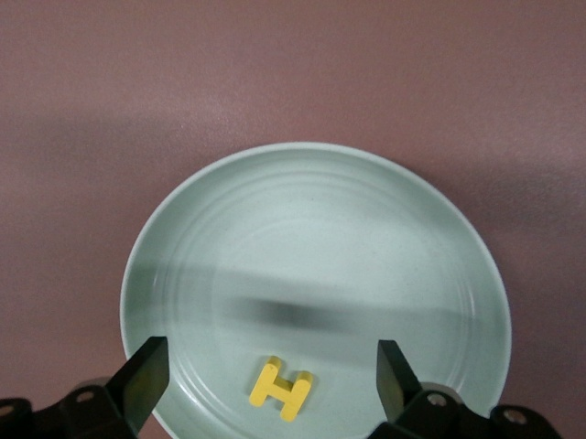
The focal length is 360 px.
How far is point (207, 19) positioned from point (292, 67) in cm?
5.2

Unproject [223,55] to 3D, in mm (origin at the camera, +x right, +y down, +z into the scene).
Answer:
(-38, -89, 187)

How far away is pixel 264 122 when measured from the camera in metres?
0.191

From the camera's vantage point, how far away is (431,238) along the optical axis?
179 millimetres

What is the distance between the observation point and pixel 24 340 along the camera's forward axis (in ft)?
0.788

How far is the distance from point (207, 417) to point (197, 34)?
221mm

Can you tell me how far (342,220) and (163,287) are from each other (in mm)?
109

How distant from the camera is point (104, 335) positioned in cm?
23.0

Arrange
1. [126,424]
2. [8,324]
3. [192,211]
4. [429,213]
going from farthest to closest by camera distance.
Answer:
[8,324] > [192,211] > [429,213] > [126,424]

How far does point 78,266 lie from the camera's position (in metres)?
0.224

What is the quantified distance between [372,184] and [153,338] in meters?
0.121

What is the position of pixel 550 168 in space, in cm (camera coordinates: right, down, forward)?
(12.7, -2.7, 17.5)

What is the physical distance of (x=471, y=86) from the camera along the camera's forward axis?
17.3 cm

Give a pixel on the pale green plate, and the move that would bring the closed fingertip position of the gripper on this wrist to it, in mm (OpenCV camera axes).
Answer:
[320, 210], offset (24, -69, 26)

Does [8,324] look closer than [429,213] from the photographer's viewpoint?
No

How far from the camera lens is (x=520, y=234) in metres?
0.183

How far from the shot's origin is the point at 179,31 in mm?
188

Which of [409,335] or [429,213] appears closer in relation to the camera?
[429,213]
